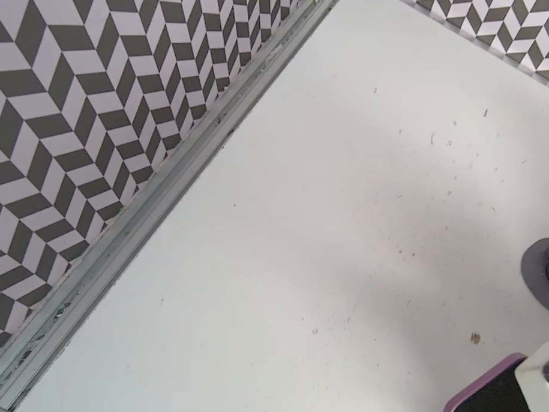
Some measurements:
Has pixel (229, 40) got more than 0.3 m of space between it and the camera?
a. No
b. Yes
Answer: b.
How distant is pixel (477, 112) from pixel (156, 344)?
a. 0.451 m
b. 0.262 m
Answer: a.
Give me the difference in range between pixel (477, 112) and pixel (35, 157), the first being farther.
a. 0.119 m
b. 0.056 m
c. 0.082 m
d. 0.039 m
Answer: a.
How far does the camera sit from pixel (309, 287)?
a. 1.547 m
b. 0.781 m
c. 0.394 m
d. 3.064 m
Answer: c.
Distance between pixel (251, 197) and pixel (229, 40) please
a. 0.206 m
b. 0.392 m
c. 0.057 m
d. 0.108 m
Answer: a.
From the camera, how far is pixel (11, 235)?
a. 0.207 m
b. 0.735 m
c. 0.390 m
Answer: c.
